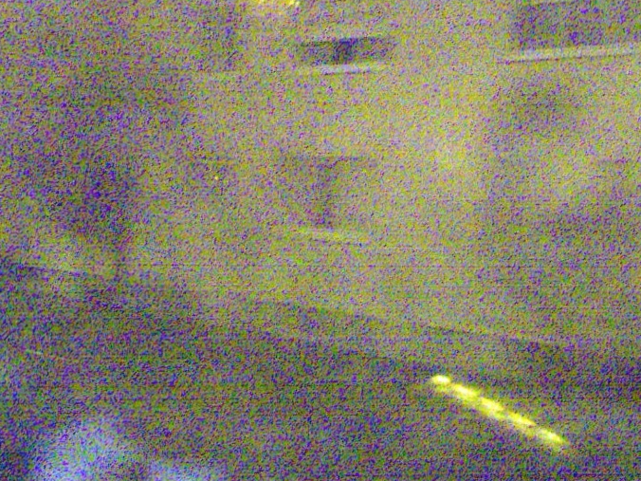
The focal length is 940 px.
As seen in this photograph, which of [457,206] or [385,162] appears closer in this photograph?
[457,206]

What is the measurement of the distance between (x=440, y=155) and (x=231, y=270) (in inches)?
210

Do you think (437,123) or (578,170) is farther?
(437,123)

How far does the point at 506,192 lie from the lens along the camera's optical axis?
13716mm

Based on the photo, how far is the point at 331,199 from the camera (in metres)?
17.3

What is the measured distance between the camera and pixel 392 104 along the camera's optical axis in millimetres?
15614

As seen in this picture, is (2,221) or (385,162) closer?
(385,162)

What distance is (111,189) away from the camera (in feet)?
48.9

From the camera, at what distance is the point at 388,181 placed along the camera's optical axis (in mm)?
15425

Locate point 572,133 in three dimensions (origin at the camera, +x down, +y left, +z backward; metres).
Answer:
(-1.47, -3.46, -12.78)

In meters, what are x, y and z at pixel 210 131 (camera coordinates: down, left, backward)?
(-1.97, 1.96, -19.27)

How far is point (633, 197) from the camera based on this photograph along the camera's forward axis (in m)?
12.0

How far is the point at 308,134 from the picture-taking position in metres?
17.1

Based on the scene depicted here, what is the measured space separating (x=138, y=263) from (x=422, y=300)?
798 cm

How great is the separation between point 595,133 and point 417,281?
373 cm

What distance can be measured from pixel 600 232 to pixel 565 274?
2.35 metres

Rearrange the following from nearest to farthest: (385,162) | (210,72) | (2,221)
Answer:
1. (385,162)
2. (210,72)
3. (2,221)

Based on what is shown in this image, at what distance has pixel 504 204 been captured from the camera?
45.0 feet

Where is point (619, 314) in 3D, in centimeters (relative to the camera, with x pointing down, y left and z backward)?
(88, -380, -1158)

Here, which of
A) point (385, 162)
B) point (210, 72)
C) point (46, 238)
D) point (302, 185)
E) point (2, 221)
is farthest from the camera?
point (2, 221)

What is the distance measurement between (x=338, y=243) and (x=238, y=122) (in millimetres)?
3551

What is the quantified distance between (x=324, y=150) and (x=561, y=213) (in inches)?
200

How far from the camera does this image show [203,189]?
19572 mm
